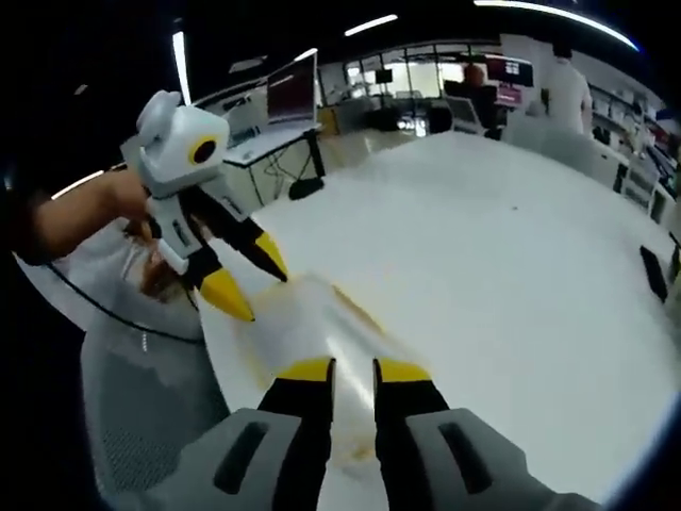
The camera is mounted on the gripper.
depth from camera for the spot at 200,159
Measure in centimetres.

about 13.4 centimetres

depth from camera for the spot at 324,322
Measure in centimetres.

about 27.0 centimetres

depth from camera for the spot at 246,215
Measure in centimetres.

about 19.4 centimetres

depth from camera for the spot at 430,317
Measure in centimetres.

about 24.6 centimetres

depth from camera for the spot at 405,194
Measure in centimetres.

about 46.7 centimetres

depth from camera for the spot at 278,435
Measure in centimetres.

about 4.6 centimetres

